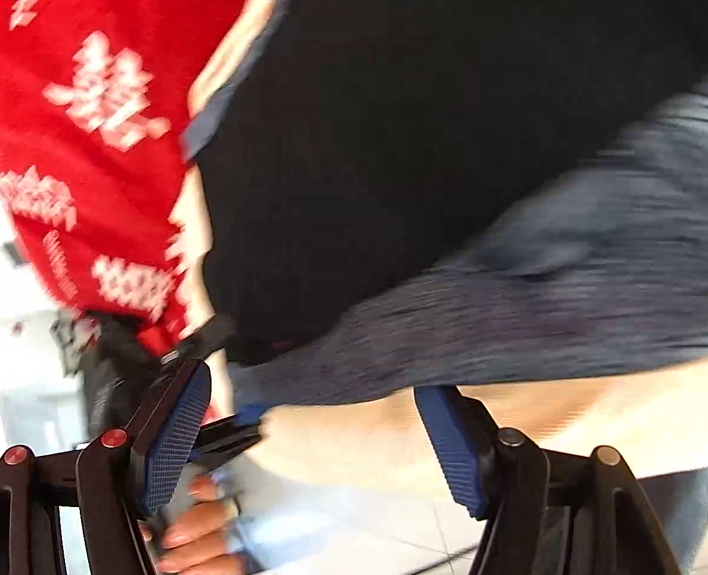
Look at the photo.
Input: How far from the camera would you say the spot at (x=46, y=176) is? Answer in cm. Return JSON.
Output: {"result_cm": 51.3}
Input: How far off is the spot at (x=99, y=90) from whoever took this picture? Answer in cm. Return JSON.
Output: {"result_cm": 38.7}
Input: What distance is there between the spot at (x=49, y=131) and the spot at (x=155, y=159)? Answer in cm. Return JSON.
Output: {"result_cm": 21.4}
Input: How far is the spot at (x=46, y=176) from the spot at (x=135, y=93)? Answer in cm. Return JSON.
Output: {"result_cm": 32.1}
Input: What's the range from the camera to the spot at (x=49, y=131)? Answer in cm. Return JSON.
Output: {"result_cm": 42.0}
